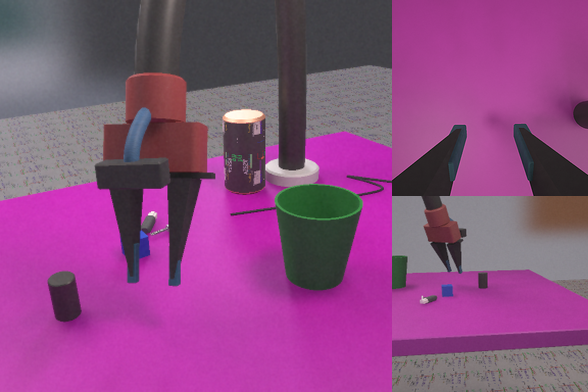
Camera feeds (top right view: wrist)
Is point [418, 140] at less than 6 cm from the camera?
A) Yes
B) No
B
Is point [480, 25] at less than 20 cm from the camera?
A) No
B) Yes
B
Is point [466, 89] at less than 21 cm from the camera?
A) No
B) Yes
B
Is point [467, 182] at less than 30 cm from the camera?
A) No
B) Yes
B
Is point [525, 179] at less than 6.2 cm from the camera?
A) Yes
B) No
B
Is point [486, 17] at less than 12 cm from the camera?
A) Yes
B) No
B
